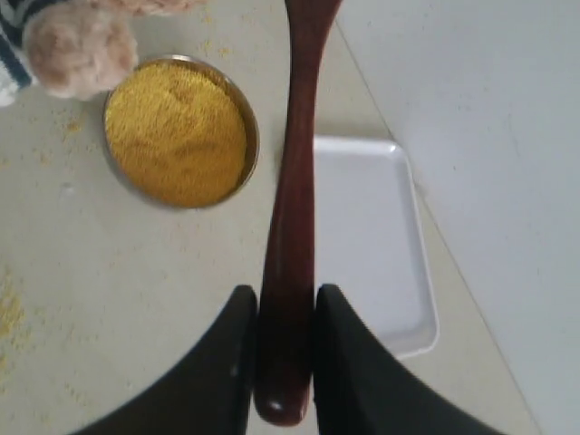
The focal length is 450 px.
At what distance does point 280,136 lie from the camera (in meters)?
0.52

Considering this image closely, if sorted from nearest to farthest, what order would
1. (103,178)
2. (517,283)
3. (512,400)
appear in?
1. (103,178)
2. (517,283)
3. (512,400)

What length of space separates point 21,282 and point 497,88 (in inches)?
19.19

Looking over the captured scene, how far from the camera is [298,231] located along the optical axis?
109mm

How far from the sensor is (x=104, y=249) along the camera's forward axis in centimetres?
39.8

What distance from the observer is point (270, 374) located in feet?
0.33

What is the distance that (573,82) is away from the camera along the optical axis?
42.0cm

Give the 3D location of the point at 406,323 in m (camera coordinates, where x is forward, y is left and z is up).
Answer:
(0.547, -0.144, -0.153)

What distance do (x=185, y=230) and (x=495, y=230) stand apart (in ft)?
1.22

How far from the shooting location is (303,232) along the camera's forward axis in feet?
0.36

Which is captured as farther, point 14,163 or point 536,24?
point 536,24

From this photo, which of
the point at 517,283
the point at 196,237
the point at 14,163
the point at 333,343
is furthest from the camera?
the point at 517,283

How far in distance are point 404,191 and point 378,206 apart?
51 millimetres

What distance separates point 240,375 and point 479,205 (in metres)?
0.53

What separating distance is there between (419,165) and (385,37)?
0.558 feet

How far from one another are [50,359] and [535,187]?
1.627 feet

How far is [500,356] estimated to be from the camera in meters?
0.62

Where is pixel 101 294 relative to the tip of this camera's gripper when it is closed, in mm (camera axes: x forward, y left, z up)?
(269, 161, -51)

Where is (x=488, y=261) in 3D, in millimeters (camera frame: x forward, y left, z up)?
(576, -257, -80)

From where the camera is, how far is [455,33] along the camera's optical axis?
48.9 centimetres

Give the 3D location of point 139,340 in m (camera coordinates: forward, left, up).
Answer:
(0.396, 0.131, -0.125)

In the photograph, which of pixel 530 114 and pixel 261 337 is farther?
pixel 530 114

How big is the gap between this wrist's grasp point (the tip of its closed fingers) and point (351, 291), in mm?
411

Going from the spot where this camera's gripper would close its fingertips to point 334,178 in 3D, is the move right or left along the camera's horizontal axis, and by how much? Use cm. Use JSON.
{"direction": "right", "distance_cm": 5.8}

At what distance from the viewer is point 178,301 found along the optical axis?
420mm

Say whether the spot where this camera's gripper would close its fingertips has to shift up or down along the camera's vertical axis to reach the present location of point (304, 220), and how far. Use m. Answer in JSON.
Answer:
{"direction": "up", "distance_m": 0.026}
